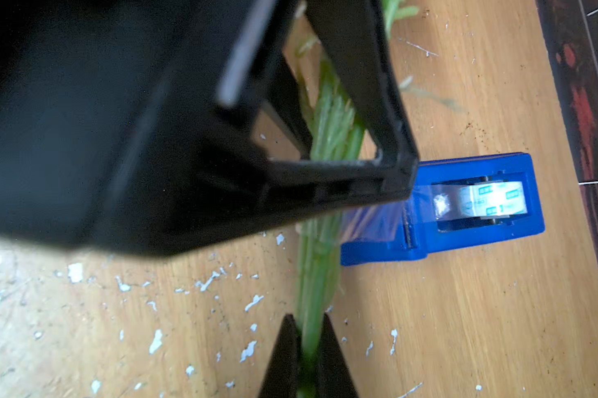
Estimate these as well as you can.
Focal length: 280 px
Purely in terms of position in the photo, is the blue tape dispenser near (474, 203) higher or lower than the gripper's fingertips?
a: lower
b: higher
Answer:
b
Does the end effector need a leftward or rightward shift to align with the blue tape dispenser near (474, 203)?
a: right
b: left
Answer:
a
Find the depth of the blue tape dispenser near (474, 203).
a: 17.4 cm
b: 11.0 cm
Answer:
a
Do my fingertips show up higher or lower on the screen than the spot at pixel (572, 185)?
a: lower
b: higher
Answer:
a
